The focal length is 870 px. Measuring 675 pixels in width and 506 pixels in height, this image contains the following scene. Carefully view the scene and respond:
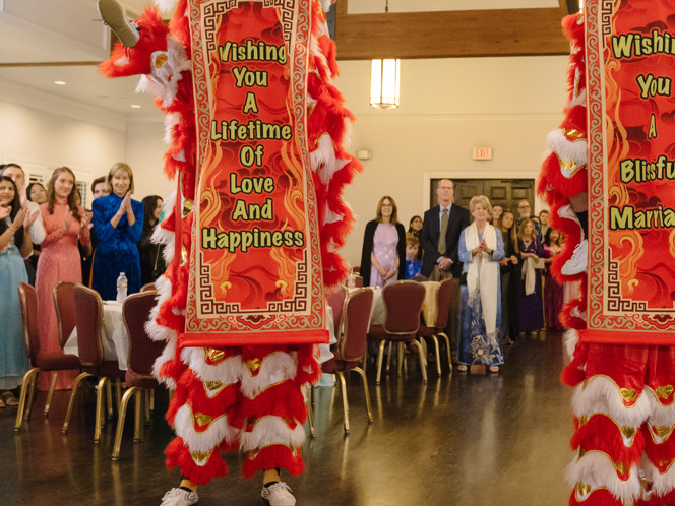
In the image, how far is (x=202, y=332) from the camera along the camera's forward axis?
3044 mm

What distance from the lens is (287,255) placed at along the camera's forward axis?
3.13m

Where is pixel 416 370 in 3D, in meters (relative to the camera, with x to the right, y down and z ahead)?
(0.67, 0.99, 7.32)

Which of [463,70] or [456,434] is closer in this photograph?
[456,434]

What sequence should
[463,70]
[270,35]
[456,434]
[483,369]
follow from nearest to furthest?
[270,35] < [456,434] < [483,369] < [463,70]

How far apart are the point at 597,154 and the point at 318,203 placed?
104 cm

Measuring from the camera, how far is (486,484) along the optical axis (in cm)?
352

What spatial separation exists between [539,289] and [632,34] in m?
8.18

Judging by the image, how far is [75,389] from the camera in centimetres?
467

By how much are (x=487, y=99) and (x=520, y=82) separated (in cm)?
56

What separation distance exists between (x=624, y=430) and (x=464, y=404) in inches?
113

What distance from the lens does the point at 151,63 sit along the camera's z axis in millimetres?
3007

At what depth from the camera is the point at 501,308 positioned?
803 centimetres

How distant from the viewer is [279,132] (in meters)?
3.09

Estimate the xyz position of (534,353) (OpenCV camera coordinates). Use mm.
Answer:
(1969, 1004, 8590)

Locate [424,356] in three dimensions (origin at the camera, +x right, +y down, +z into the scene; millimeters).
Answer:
(703, 828, 6989)

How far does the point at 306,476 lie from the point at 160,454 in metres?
0.83

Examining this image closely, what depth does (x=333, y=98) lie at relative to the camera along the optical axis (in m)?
3.20

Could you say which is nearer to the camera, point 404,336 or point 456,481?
point 456,481

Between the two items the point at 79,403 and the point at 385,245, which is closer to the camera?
the point at 79,403

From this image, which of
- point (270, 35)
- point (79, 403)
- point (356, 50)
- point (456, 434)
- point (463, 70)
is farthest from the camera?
point (463, 70)

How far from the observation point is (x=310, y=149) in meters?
3.16

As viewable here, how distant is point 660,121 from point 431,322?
457 cm
